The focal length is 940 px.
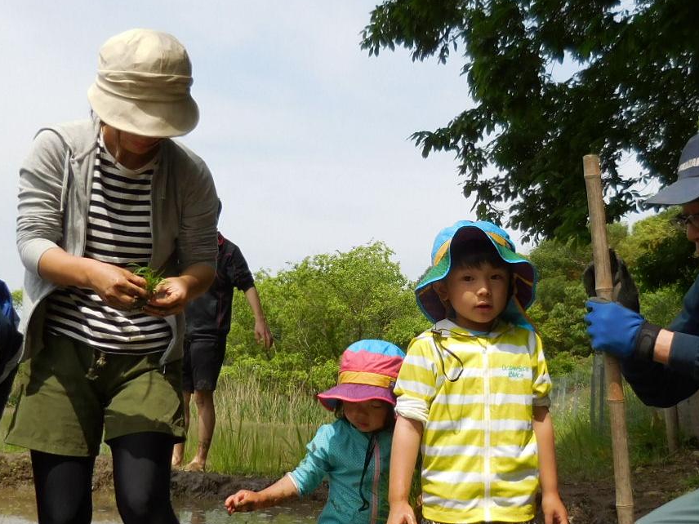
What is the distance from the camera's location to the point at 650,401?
3361mm

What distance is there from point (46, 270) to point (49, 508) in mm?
868

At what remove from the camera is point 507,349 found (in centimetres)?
314

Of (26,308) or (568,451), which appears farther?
(568,451)

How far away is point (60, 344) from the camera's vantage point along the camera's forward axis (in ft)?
11.5

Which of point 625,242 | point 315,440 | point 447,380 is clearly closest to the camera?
point 447,380

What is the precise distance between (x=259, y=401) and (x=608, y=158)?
4.95 metres

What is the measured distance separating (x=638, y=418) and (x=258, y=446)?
502cm

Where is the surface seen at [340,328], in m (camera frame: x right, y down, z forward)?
(-0.27, 2.01, 28.47)

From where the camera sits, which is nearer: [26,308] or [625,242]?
[26,308]

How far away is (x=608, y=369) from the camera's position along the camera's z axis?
2936 mm

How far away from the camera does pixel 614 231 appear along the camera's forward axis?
40.4 meters

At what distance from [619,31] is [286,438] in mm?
4652

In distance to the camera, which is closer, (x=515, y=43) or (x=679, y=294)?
(x=515, y=43)

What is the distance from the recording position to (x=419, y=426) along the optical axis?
10.2 feet

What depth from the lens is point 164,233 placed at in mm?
3573

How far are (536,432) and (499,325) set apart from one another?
15.5 inches

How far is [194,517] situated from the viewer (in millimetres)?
6567

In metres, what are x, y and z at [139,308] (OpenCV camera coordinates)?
(-0.71, 0.16, 3.26)

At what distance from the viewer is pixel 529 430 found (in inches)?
120

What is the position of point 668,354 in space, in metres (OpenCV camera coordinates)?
(0.97, 0.28, 2.80)

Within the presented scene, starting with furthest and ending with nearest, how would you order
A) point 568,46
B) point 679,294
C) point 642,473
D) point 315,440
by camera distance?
point 679,294 → point 568,46 → point 642,473 → point 315,440

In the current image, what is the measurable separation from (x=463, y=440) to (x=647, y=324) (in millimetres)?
699
